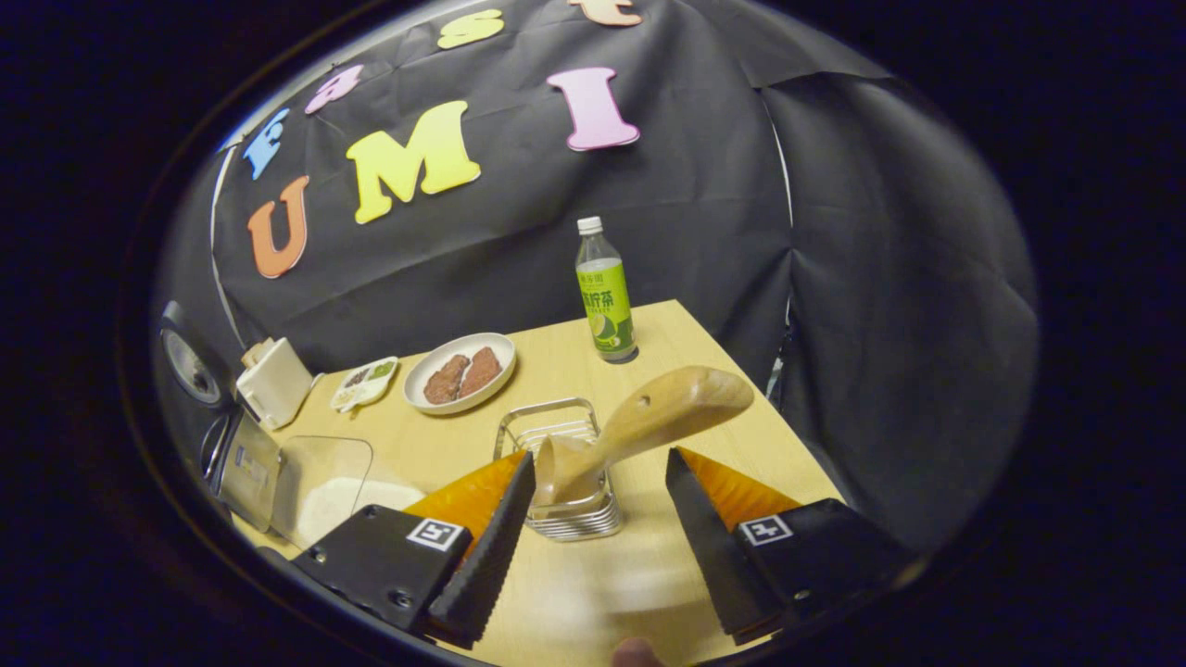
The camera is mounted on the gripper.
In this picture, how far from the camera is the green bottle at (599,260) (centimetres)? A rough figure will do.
35 centimetres.
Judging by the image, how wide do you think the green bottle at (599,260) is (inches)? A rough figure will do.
2 inches.
